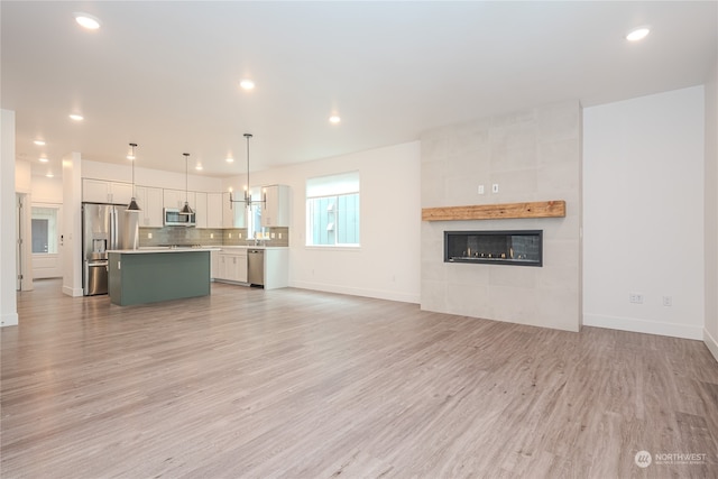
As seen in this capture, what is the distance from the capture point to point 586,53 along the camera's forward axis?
10.5ft

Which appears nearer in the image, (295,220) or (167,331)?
(167,331)

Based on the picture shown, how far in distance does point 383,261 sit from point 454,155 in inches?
91.9

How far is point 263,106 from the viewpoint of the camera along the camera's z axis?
4.45m

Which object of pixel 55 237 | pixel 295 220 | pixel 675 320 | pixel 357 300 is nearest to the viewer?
pixel 675 320

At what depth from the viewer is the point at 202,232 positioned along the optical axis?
988cm

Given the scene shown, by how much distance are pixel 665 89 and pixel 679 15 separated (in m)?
1.70

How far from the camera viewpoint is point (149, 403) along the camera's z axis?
2.44 m

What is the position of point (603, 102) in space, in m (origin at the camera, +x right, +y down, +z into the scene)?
(2.96, -1.66, 4.34)

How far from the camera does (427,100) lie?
4.29 meters

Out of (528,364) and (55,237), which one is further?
(55,237)

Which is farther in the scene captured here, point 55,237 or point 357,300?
point 55,237

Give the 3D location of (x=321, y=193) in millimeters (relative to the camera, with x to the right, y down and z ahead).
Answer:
(-810, -991, 7730)

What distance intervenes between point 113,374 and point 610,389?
12.8 ft

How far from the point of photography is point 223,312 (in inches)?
213

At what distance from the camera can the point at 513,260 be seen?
4.71 meters

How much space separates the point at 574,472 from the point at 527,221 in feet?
11.1

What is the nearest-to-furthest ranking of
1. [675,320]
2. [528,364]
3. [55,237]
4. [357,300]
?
1. [528,364]
2. [675,320]
3. [357,300]
4. [55,237]

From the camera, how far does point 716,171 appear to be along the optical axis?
338 centimetres

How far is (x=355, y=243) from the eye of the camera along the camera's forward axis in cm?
719

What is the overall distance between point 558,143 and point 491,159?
805 mm

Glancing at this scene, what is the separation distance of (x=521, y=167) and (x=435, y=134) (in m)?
1.37

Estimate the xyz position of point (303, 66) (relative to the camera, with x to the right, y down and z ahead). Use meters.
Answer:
(-0.53, -1.65, 3.43)
